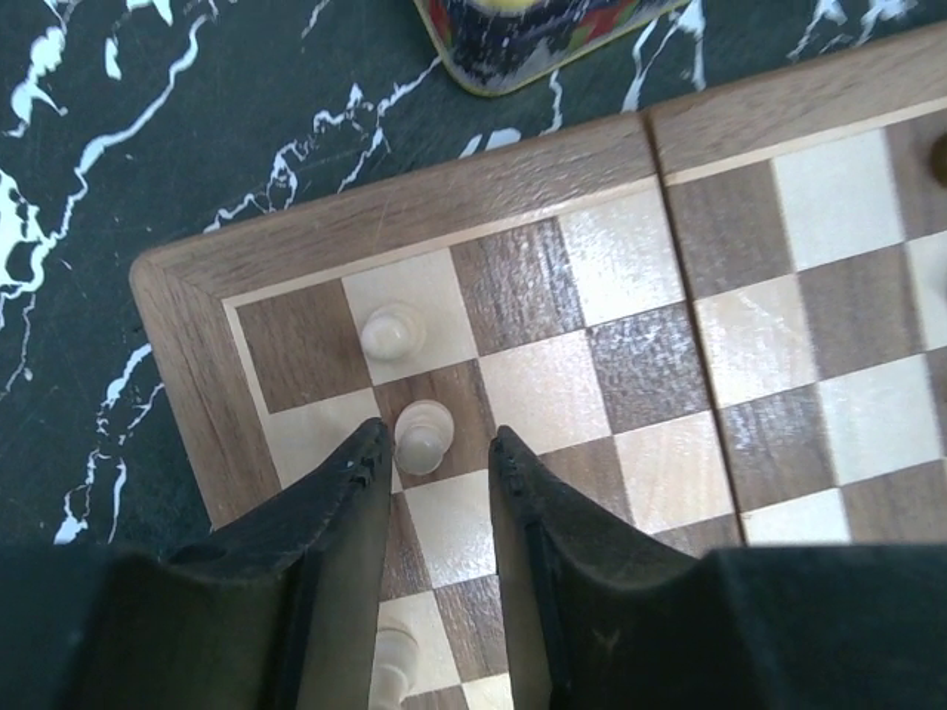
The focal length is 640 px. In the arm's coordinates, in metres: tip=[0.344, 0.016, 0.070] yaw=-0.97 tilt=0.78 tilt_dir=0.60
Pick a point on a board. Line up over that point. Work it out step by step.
Board: at (673, 274)
Spot straight below the gripper: (438, 421)
Gap right in the image ≈ 0.063 m
Gap up in the image ≈ 0.039 m
Image right, in the arm's axes = (cos(yaw), sin(yaw)) = (cos(-0.97), sin(-0.97)) = (0.565, -0.825)
Image up, in the arm's axes = (-sin(yaw), cos(yaw)) = (0.825, 0.565)
Move = gap right * image right + gap up * image up = 0.063 * (0.565, -0.825) + 0.039 * (0.825, 0.565) = (0.068, -0.030) m
New position = tip + move = (0.344, 0.016) + (0.068, -0.030) = (0.412, -0.014) m
Distance to move = sqrt(0.068^2 + (-0.030)^2) = 0.074 m
Lined up to begin with (within 0.02 m)? 0.074 >= 0.02, so no
